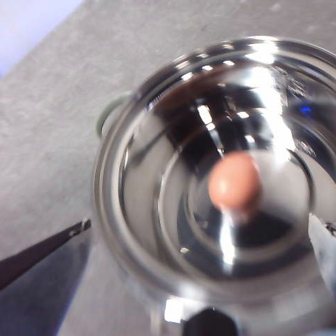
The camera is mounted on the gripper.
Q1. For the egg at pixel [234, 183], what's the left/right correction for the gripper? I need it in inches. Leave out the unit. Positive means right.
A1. 1.1

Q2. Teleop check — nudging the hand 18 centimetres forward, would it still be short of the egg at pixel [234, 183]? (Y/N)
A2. N.

